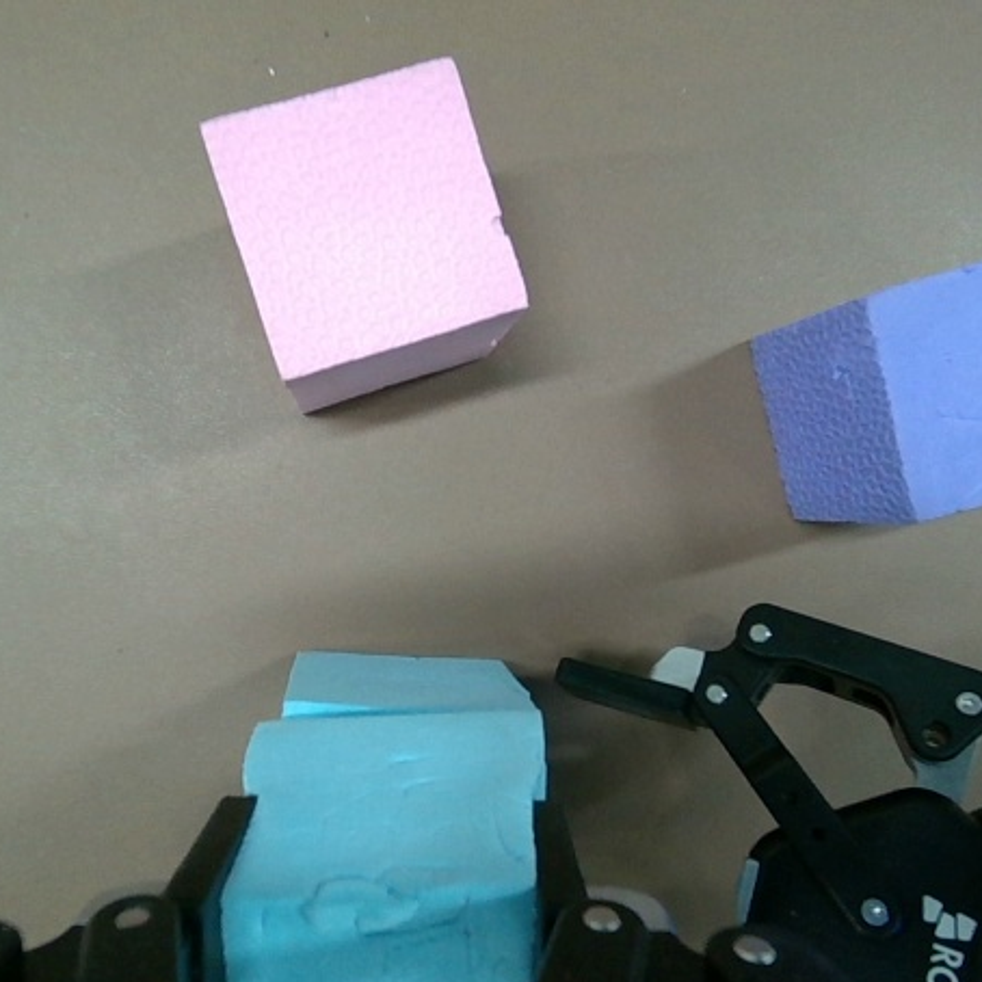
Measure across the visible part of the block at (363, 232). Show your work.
Actual span: about 5.9 cm
Endpoints: (248, 269), (494, 192)
Span in the image = sqrt((494 - 248)^2 + (269 - 192)^2) = 258 px
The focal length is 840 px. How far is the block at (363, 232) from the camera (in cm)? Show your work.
Distance from the camera = focal length * actual span / span in the image = 840 * 5.9 / 258 = 19.2 cm
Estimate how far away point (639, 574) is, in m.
0.263
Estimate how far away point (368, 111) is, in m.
0.188
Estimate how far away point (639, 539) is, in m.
0.263
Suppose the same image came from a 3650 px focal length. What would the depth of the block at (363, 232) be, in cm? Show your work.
Distance from the camera = focal length * actual span / span in the image = 3650 * 5.9 / 258 = 83.5 cm
